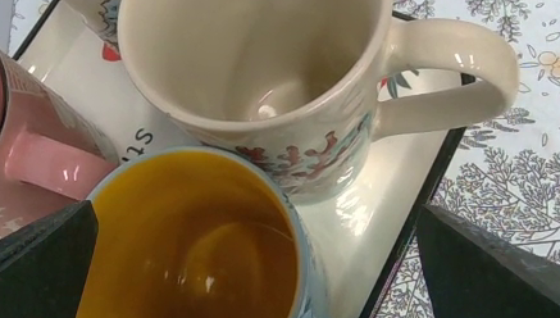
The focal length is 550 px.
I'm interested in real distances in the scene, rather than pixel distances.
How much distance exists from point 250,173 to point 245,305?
115 mm

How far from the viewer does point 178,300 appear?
277 mm

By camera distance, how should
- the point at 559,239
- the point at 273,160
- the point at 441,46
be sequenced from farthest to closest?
the point at 559,239, the point at 273,160, the point at 441,46

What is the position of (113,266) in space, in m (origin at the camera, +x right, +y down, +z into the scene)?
(-0.064, 0.041, 0.210)

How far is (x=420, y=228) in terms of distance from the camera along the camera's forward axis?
0.488 feet

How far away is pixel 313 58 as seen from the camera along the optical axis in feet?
0.89

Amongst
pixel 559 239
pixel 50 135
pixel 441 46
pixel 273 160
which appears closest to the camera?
pixel 441 46

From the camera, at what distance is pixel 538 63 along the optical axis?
307 mm

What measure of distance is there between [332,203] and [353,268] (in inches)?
1.41

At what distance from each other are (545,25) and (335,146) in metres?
0.18

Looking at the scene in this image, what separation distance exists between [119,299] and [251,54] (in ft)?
0.41

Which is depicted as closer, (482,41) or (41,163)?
(482,41)

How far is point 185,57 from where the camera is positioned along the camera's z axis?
0.713ft

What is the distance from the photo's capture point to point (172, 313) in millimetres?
270

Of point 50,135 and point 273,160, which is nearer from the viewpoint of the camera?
point 273,160

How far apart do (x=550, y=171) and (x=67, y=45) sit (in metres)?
0.30

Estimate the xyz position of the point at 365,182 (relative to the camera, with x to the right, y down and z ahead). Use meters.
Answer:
(0.045, 0.012, 0.296)

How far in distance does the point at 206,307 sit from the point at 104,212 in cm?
10.8

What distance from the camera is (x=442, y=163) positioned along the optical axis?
0.28 meters

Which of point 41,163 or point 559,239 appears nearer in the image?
point 41,163

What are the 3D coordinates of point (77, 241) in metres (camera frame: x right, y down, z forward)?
(-0.050, 0.020, 0.135)

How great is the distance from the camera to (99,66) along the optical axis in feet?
1.13

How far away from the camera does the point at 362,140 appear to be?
0.23 meters
